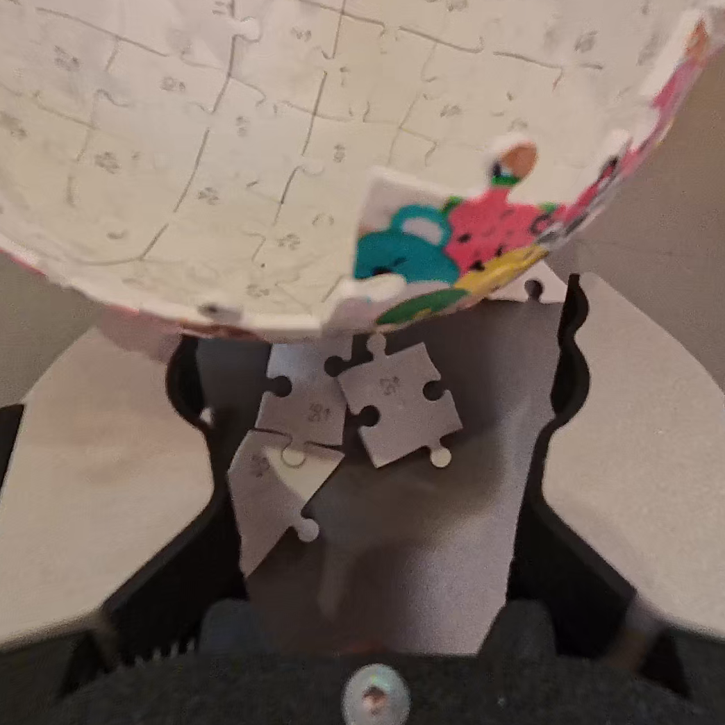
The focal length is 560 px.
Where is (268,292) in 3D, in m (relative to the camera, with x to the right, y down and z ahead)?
(-0.013, -0.010, 0.080)

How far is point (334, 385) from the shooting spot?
153mm

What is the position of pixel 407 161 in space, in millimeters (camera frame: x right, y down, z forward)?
(11, -47, 125)

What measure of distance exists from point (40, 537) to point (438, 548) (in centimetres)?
10.7

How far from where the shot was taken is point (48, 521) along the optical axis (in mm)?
73

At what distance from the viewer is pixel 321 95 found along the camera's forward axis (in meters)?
0.129

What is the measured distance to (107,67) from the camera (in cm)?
10.7

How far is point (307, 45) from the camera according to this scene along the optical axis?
0.127 m

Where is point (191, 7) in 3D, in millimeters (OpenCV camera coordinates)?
(-37, -78, 117)

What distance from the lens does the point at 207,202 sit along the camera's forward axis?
113 millimetres

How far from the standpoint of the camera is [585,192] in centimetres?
6.2

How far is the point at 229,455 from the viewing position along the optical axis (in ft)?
0.488

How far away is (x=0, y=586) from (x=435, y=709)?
0.049 meters

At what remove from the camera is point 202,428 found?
3.34 inches
